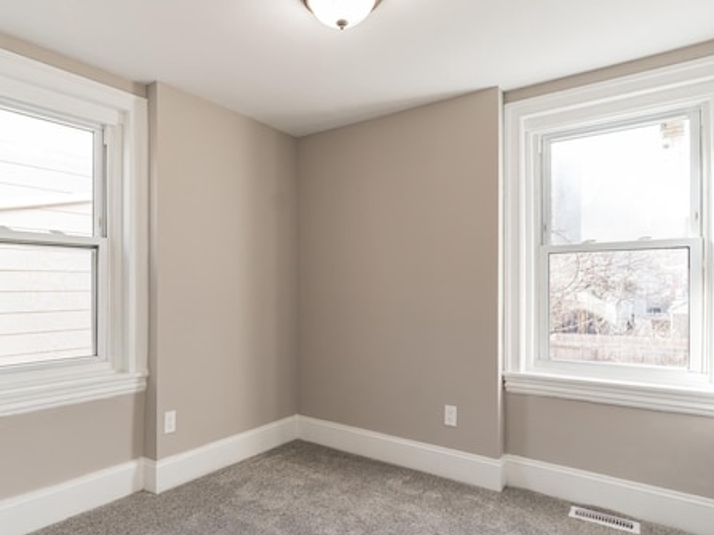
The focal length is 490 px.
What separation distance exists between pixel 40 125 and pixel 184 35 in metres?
0.89

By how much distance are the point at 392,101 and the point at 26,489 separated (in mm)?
2945

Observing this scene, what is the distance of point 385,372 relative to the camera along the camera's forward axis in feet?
11.1

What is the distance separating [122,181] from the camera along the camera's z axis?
2704 mm

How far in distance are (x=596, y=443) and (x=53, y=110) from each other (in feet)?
11.0

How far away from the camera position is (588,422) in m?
2.79

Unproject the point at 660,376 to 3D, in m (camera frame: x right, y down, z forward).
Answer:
(1.54, 0.56, 2.70)

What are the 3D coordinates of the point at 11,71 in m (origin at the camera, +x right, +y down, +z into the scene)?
(-1.63, -0.93, 2.20)

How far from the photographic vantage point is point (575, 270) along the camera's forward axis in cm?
297

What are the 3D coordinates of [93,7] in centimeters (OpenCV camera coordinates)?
(-112, -110, 202)

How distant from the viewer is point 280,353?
365 centimetres

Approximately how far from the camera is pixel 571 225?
2.99 meters

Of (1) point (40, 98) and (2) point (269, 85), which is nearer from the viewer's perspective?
(1) point (40, 98)

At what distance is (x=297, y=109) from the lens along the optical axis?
3280 mm

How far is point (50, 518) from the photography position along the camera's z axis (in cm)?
224

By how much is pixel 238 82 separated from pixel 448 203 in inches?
57.1

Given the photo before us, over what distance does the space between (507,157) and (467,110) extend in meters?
0.37

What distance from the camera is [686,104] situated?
2.69 m

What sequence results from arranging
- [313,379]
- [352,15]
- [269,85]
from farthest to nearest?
[313,379] > [269,85] > [352,15]

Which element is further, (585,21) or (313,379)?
(313,379)

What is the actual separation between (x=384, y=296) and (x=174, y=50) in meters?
1.95

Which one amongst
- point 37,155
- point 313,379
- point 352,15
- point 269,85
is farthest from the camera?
point 313,379
